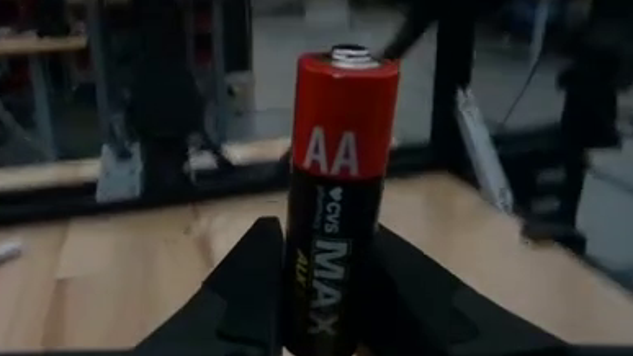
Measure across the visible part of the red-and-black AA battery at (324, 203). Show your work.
Real size ≈ 1.4 cm
Opposite edges: (287, 200), (379, 208)
Size in pixels = sqrt((379 - 287)^2 + (208 - 200)^2) = 92 px
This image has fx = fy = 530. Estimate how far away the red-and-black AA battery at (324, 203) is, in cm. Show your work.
Distance = focal length * real size / size in pixels = 530 * 1.4 / 92 = 8.1 cm
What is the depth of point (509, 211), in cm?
59.3
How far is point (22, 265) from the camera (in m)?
0.514
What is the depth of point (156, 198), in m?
0.622
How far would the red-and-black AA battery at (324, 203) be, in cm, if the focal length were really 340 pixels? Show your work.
Distance = focal length * real size / size in pixels = 340 * 1.4 / 92 = 5.2 cm
